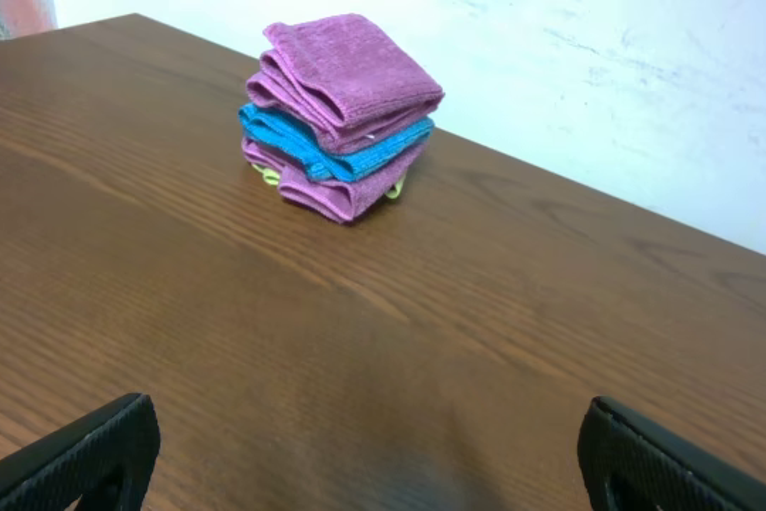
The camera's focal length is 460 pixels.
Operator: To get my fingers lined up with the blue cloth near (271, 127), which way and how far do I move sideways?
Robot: 7.5cm to the left
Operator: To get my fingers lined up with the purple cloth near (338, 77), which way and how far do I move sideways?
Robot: 2.1cm to the left
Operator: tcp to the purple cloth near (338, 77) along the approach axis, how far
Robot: 30.4cm
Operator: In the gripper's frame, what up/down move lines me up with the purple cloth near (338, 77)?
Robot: 4.1cm up
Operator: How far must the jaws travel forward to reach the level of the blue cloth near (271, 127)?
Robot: 30.1cm
